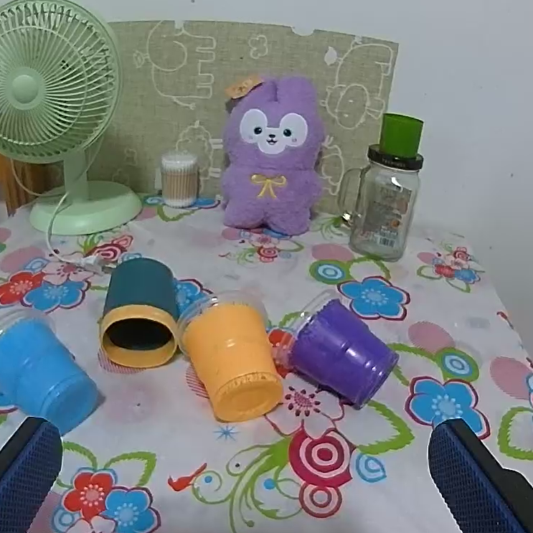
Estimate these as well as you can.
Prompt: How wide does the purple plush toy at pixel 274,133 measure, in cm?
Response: 12.3

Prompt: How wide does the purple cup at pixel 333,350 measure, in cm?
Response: 8.3

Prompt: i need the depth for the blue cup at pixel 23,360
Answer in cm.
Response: 29.0

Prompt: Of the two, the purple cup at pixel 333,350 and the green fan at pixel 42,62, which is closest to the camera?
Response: purple cup

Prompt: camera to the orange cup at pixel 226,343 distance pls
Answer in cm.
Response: 32.4

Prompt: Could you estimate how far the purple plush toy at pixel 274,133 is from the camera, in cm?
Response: 56.7

